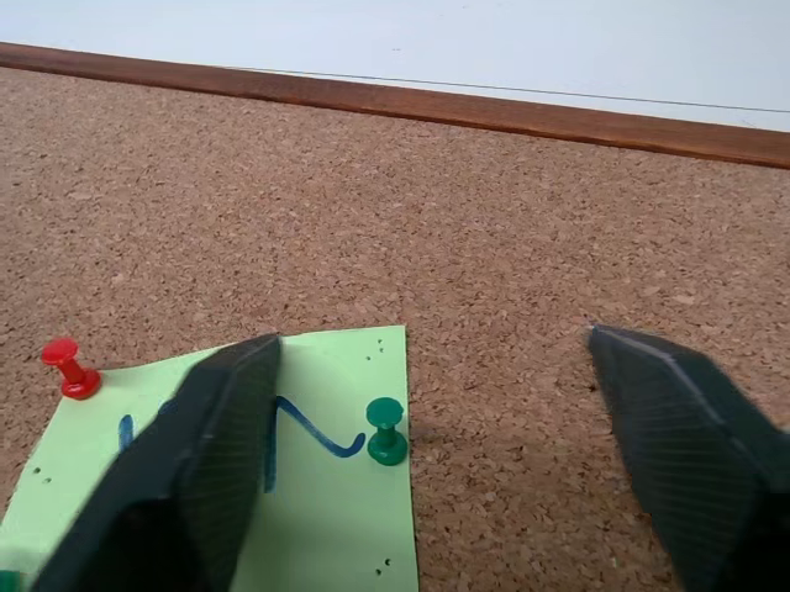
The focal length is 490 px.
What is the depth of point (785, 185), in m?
0.138
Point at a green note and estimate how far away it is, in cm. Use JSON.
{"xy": [309, 495], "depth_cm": 8.9}
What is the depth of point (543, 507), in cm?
8.6
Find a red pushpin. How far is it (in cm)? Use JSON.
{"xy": [69, 369], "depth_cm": 10.0}
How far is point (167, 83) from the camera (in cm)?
20.2
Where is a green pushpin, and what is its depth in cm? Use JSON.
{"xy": [384, 432], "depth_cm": 9.0}
